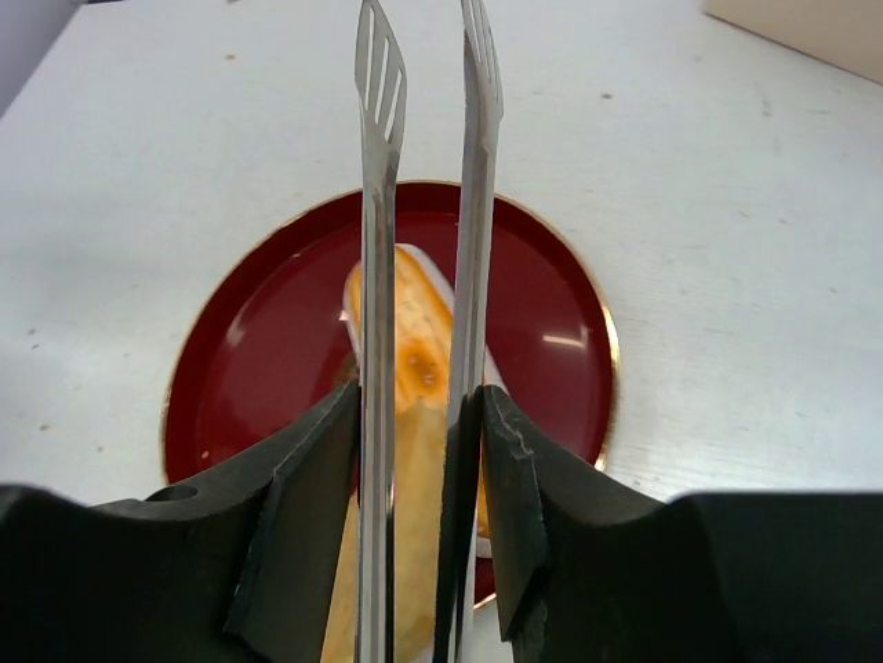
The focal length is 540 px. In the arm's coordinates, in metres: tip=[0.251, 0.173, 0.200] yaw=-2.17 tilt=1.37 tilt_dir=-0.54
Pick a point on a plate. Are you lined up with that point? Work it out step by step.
Plate: at (268, 348)
Where the gripper would land if lowered straight down: (521, 513)
Error right in the image: about -0.178 m
Error up in the image: about 0.122 m
Image right, in the arm's axes = (cos(yaw), sin(yaw)) = (cos(-2.17), sin(-2.17)) = (-0.564, -0.826)
Image up, in the arm's axes = (-sin(yaw), cos(yaw)) = (0.826, -0.564)
Move = error right * image right + error up * image up = -0.178 * (-0.564, -0.826) + 0.122 * (0.826, -0.564) = (0.201, 0.078) m
Goal = tip + move = (0.251, 0.173) + (0.201, 0.078) = (0.452, 0.251) m
Distance to move = sqrt(0.201^2 + 0.078^2) = 0.216 m
Lined up (within 0.02 m)? 0.216 >= 0.02, so no
